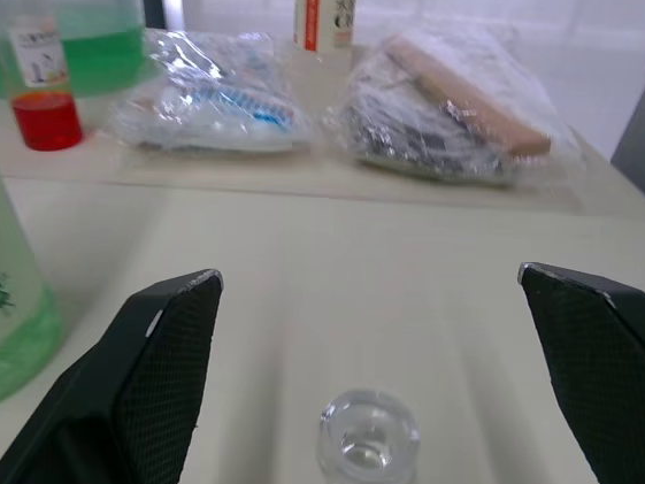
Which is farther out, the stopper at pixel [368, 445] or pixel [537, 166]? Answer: I'd go with pixel [537, 166].
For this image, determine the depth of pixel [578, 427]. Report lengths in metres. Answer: 0.080 metres, roughly.
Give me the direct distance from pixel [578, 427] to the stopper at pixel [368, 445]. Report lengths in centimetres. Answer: The distance is about 8.0 centimetres.
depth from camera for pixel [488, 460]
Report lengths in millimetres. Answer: 144 millimetres.
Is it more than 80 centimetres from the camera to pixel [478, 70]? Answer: no
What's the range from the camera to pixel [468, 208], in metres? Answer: I'd estimate 0.281 metres.
